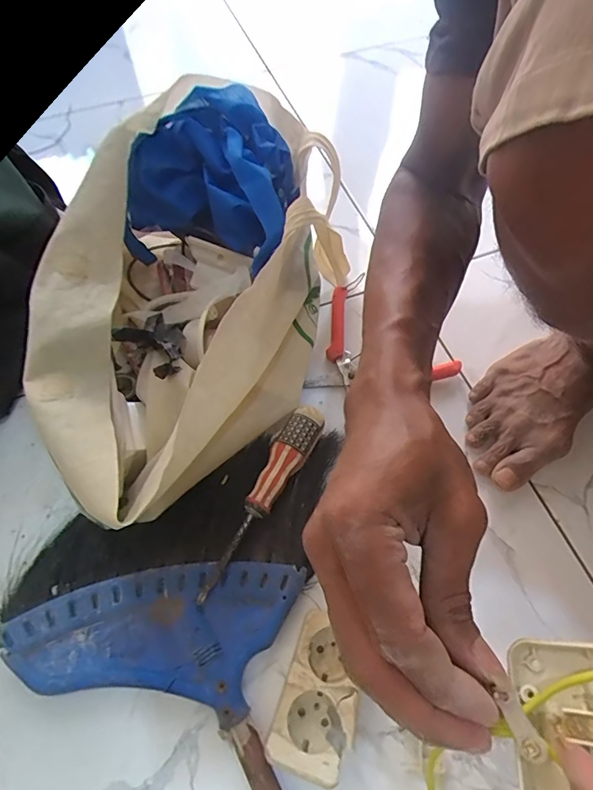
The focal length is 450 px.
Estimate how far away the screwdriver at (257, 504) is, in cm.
40.7
